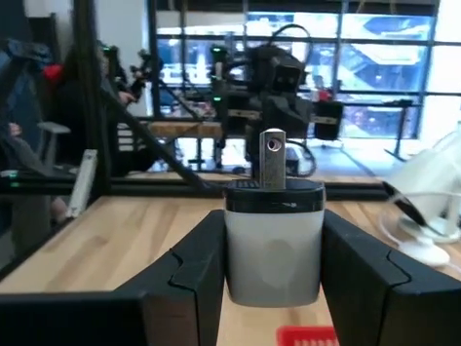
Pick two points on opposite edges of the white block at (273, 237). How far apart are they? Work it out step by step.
Actual span: about 5.3 cm
Edges: (270, 307), (278, 129)
Span in pixels = sqrt((278 - 270)^2 + (307 - 129)^2) = 178 px
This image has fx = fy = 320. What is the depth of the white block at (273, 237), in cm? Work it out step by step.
Depth = focal length * actual span / span in pixels = 320 * 5.3 / 178 = 9.5 cm
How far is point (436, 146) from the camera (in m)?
0.547
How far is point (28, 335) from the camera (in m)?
0.034
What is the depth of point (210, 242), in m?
0.079
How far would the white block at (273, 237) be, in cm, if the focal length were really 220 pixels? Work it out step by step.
Depth = focal length * actual span / span in pixels = 220 * 5.3 / 178 = 6.6 cm
